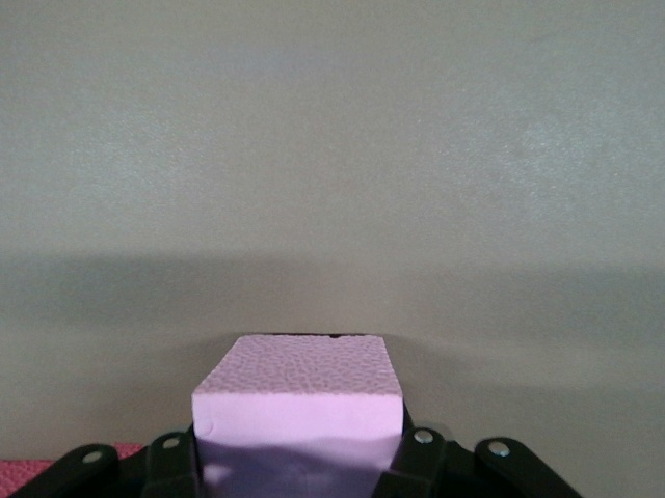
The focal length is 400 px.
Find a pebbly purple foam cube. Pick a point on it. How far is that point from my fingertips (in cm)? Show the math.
Where the fingertips would meet: at (308, 396), depth ≈ 16.4 cm
Pebbly purple foam cube: at (298, 414), depth ≈ 11.3 cm
Ahead = object depth - fingertip depth = 11.3 - 16.4 = -5.1 cm
Right of the fingertips ≈ 0.1 cm
Down from the fingertips ≈ -1.3 cm
Straight-line distance = sqrt(ahead^2 + right^2 + down^2) = sqrt((-5.1)^2 + 0.1^2 + (-1.3)^2) = 5.3 cm
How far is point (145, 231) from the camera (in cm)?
18.0
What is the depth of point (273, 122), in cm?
17.4
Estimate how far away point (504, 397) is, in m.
0.180
